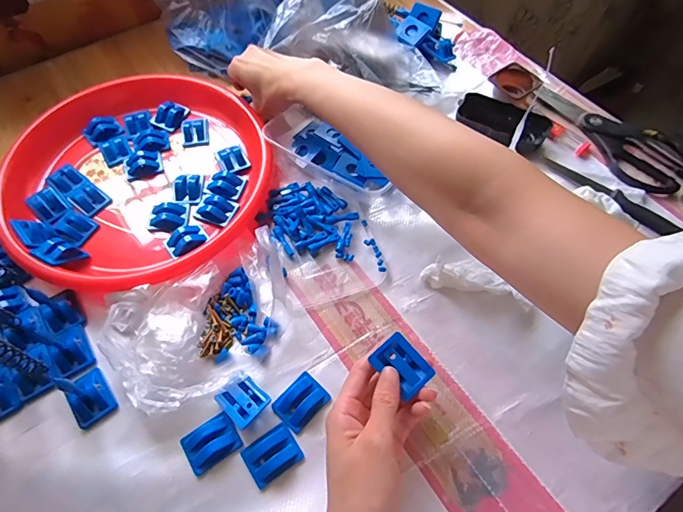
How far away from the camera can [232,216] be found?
46.0 centimetres

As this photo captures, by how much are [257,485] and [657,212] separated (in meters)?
0.504

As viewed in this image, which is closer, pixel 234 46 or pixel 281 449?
pixel 281 449

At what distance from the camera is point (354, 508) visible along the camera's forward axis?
270 millimetres

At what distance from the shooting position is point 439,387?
38.1 cm

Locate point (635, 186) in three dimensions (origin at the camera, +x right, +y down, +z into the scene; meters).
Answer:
(0.340, -0.081, 0.501)

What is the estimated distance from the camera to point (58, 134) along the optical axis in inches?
19.60

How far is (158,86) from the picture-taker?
0.529 metres

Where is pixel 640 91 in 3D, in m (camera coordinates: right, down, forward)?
(1.111, -0.615, 1.608)

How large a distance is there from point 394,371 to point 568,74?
5.325 feet

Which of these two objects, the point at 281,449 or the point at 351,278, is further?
the point at 351,278

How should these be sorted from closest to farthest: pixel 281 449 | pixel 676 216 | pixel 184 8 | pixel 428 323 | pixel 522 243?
pixel 522 243 → pixel 281 449 → pixel 428 323 → pixel 676 216 → pixel 184 8

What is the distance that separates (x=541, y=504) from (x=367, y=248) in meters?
0.266

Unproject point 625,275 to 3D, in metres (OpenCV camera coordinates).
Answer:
(0.157, 0.011, 0.238)

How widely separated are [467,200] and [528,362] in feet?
0.587

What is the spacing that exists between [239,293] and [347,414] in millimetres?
163

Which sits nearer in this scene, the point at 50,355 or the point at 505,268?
the point at 505,268

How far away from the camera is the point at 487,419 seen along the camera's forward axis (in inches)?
14.45

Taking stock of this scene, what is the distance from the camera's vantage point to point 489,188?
305mm

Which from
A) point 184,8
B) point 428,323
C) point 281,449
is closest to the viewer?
point 281,449

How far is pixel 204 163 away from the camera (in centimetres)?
50.8

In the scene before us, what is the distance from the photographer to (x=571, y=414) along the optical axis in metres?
0.266

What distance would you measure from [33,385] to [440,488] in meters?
0.370
